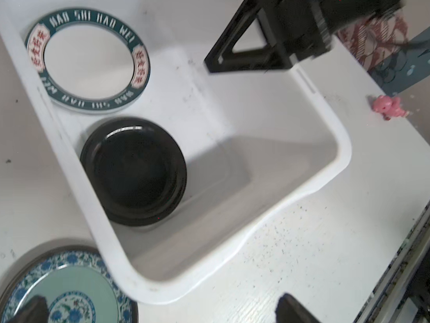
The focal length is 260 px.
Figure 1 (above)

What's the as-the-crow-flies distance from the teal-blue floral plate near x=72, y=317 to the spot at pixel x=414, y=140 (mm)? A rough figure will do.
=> 772
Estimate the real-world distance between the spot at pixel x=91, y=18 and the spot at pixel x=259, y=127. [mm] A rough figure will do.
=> 315
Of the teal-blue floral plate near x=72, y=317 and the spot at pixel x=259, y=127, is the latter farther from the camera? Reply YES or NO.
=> YES.
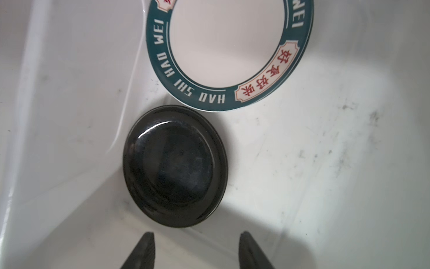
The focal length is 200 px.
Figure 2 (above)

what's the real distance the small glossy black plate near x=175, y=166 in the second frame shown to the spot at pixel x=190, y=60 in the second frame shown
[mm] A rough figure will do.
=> 131
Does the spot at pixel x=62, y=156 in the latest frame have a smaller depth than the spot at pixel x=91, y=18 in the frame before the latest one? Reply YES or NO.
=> YES.
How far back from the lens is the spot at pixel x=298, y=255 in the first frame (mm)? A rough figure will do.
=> 449
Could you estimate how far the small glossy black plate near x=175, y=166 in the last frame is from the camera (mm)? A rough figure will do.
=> 265
